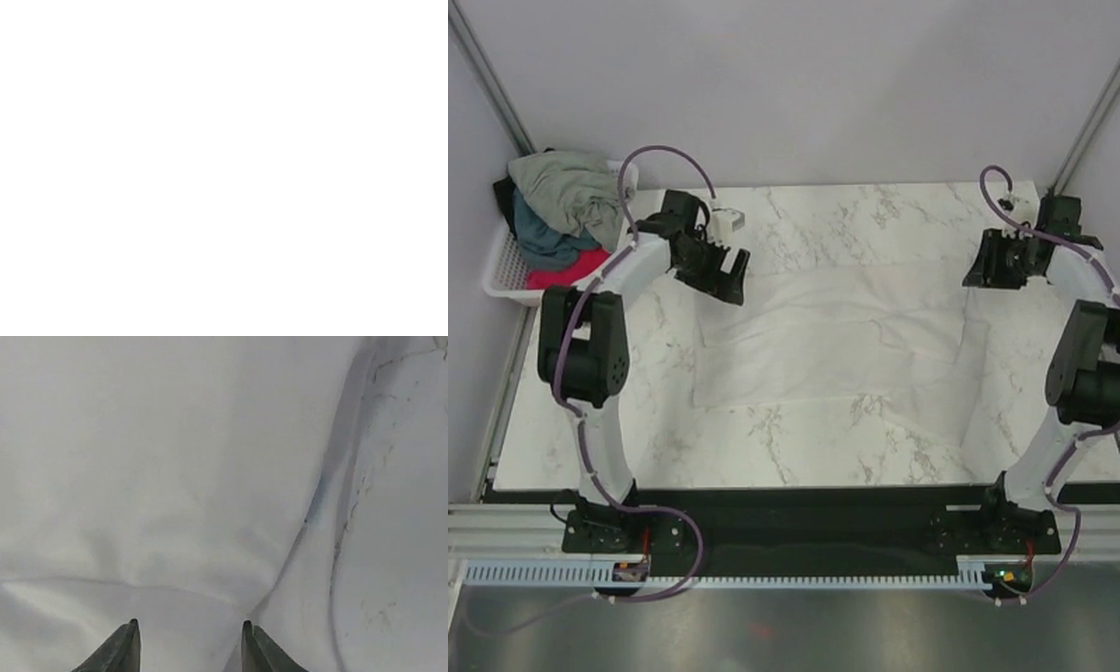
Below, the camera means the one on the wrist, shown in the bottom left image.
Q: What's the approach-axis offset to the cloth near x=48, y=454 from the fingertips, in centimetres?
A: About 12.0 cm.
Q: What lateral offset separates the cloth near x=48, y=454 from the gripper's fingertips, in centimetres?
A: 7.0 cm left.
